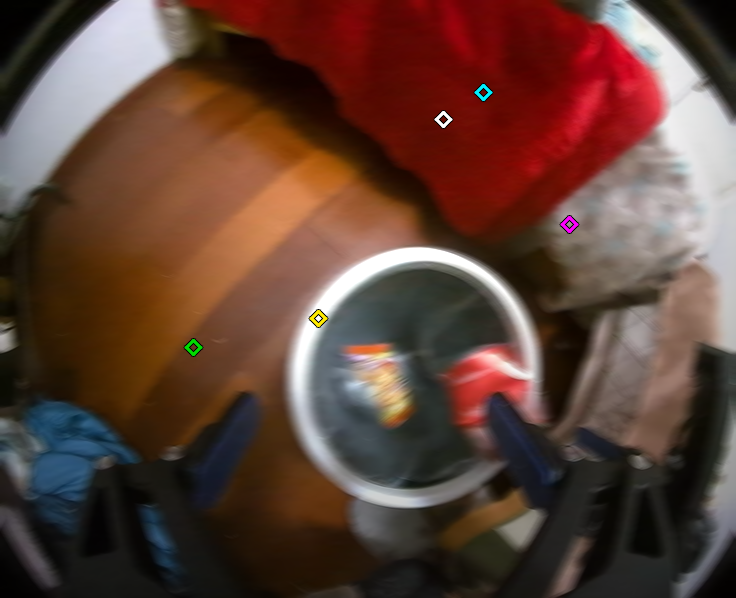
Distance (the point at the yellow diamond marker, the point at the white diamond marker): 35.1 cm.
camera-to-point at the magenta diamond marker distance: 33.4 cm.
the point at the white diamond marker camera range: 34.5 cm.
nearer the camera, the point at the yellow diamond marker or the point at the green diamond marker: The point at the yellow diamond marker.
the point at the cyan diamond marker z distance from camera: 26.9 cm.
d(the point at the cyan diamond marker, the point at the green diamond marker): 63.3 cm.
